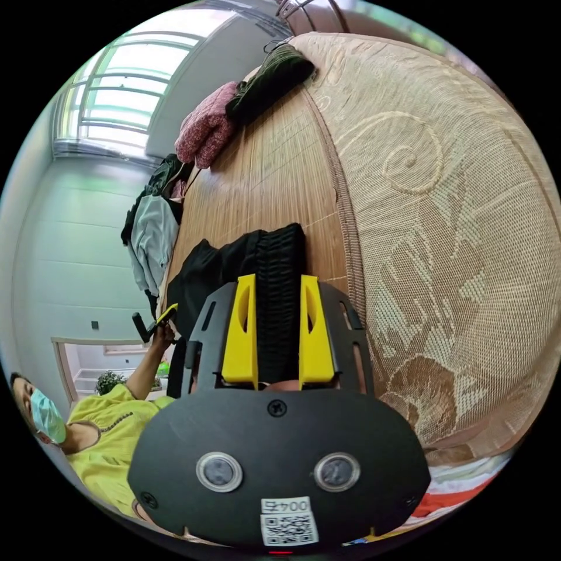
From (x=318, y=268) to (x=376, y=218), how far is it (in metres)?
0.12

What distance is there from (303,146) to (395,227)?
32.5 cm

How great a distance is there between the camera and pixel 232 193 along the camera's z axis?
54.7cm

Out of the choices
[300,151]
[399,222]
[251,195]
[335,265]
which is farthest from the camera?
[251,195]

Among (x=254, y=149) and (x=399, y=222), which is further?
(x=254, y=149)

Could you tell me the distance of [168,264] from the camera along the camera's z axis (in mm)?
1174

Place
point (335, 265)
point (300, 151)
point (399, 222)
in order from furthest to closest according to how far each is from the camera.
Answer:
point (300, 151)
point (335, 265)
point (399, 222)

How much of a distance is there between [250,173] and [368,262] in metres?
0.49

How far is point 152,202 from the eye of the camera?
101.5cm

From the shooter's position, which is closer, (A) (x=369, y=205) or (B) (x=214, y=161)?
(A) (x=369, y=205)

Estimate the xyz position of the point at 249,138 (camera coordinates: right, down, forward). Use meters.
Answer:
(-0.120, -0.625, 0.528)

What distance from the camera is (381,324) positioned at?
7.47 inches

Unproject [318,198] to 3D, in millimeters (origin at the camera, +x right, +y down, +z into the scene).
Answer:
(79, -168, 288)

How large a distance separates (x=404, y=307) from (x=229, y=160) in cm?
85.5

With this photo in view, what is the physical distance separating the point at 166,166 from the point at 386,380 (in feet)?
6.30

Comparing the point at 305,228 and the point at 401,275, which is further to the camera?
the point at 305,228

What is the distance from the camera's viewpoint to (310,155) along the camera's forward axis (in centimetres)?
31.0

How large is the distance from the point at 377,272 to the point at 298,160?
0.33 m

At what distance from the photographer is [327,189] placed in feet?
0.90

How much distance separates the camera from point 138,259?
1.21m

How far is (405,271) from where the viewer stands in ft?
0.54

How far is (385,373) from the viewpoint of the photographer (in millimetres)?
183

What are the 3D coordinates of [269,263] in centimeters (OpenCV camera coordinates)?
(-1.4, -3.7, 28.3)
